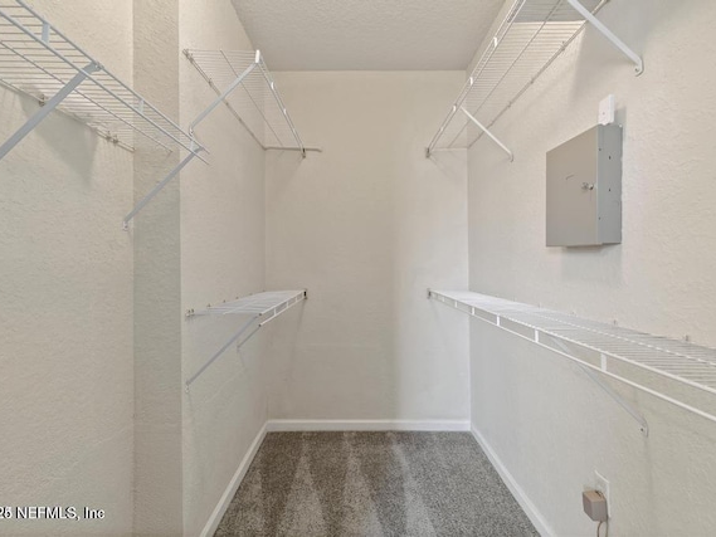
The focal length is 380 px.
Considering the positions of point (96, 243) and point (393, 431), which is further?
point (393, 431)

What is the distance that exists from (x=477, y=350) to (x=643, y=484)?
4.62ft

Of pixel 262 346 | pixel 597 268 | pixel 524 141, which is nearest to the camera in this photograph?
pixel 597 268

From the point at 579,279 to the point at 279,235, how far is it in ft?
6.03

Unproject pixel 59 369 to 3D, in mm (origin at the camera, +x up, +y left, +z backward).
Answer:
(-260, 769, -985)

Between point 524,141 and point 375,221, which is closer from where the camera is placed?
point 524,141

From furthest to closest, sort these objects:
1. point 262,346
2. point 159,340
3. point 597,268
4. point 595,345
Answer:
point 262,346 > point 159,340 > point 597,268 > point 595,345

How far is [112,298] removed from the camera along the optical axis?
121cm

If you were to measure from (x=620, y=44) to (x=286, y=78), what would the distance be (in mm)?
2060

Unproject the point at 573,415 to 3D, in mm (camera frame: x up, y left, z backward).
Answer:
(-500, -730, -1258)

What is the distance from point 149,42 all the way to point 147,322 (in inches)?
38.2

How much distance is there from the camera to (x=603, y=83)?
3.56 feet

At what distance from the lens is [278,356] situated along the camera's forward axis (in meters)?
2.55

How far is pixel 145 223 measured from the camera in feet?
4.33

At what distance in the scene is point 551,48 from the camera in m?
1.36

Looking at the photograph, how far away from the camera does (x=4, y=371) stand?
2.74ft

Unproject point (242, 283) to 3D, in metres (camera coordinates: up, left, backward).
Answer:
(-0.08, 0.62, -2.02)

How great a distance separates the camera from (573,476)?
4.14ft

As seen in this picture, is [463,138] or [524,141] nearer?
[524,141]

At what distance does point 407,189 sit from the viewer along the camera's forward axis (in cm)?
251

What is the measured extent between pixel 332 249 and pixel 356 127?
830 millimetres

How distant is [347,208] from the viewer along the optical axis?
2518mm

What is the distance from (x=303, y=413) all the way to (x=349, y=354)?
50cm
